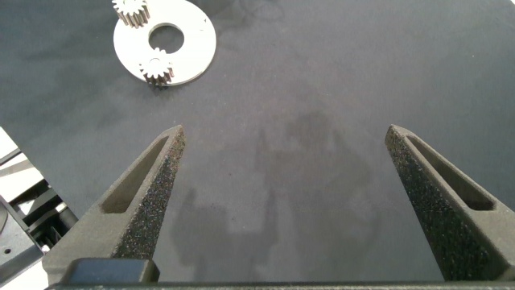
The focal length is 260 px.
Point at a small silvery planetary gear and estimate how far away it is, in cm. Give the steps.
Location: (156, 69)
Opposite edges: (146, 81), (168, 59)
Size in pixels = √((168 - 146)² + (81 - 59)²) = 31 px
Real size ≈ 4.2 cm
Depth = focal length × real size / size in pixels = 260 × 4.2 / 31 = 35.2 cm
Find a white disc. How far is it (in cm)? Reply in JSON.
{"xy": [175, 13], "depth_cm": 37.5}
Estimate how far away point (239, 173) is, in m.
0.353
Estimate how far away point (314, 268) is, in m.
0.343
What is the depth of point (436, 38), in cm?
45.4
